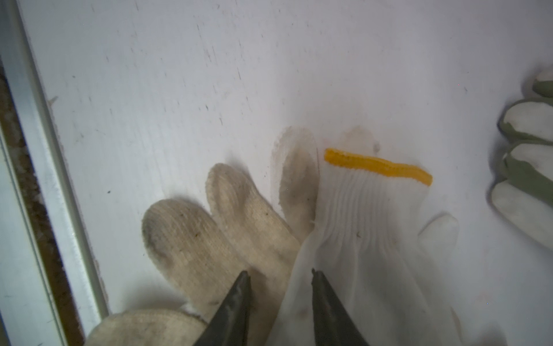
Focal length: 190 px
the spot at 336,133 z distance from camera: 12.6 cm
distance from the spot at 484,312 to the spot at 309,323: 15.6 cm
depth of the spot at 314,193: 11.7 cm
foreground pick, the spot at 183,181 vs the spot at 460,175: the spot at 183,181
